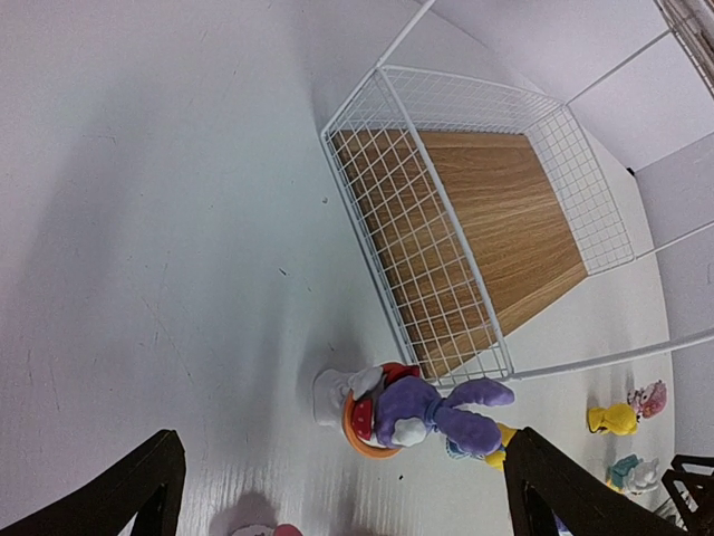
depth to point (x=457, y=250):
29.1 centimetres
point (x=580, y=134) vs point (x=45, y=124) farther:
point (x=580, y=134)
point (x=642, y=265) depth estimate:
56.2 centimetres
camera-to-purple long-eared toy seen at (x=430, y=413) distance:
15.6 centimetres
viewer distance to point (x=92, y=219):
18.2 centimetres
